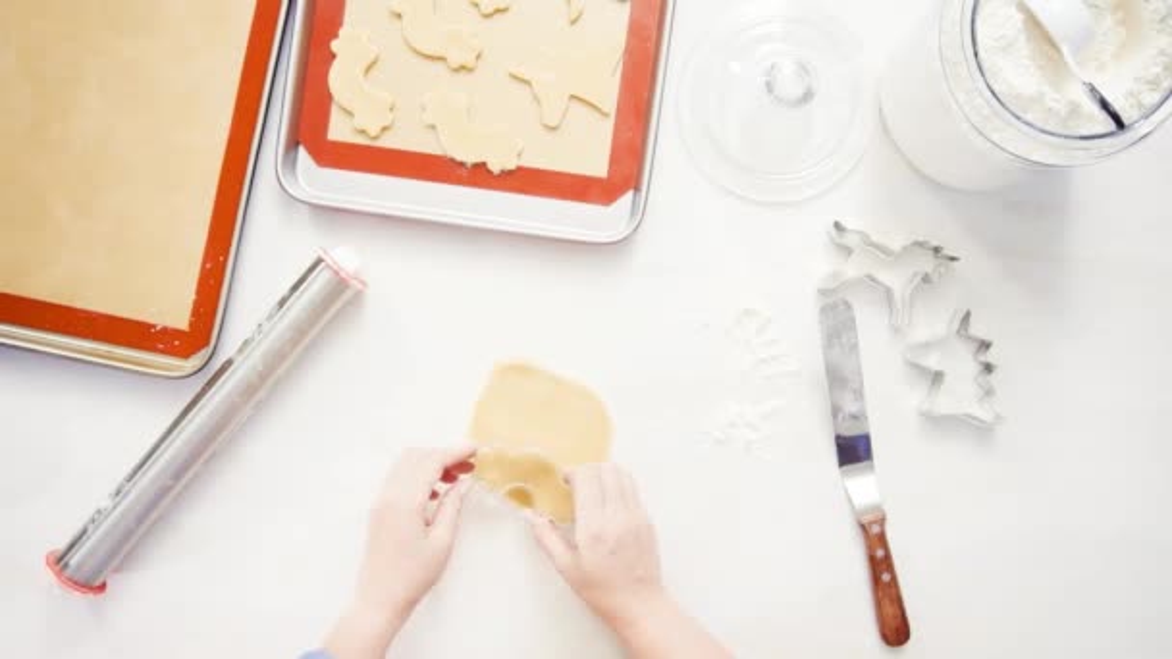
Operator: How far into the scene is point (799, 490), counting from the camera?
A. 1459 mm
B. 405 mm
C. 620 mm
D. 951 mm
Robot: D
Operator: What depth would a depth sensor at the camera report for the clear glass lid?
A. 1533 mm
B. 970 mm
C. 614 mm
D. 2424 mm
Robot: B
Operator: Which of the two, the stainless steel rolling pin or point (1070, 118), is further from the camera?
A. the stainless steel rolling pin
B. point (1070, 118)
Robot: A
Operator: What distance separates the offset spatula from the camera?
A. 2004 mm
B. 4248 mm
C. 945 mm
D. 9006 mm
Robot: C
Operator: depth of the metal cookie cutter at (887, 268)
A. 304 mm
B. 946 mm
C. 444 mm
D. 648 mm
Robot: B
Operator: Can you tell how far the rolled out cookie dough at (538, 434) is from the camera?
A. 961 mm
B. 466 mm
C. 669 mm
Robot: A
Operator: the depth at point (640, 484)?
A. 958 mm
B. 1948 mm
Robot: A
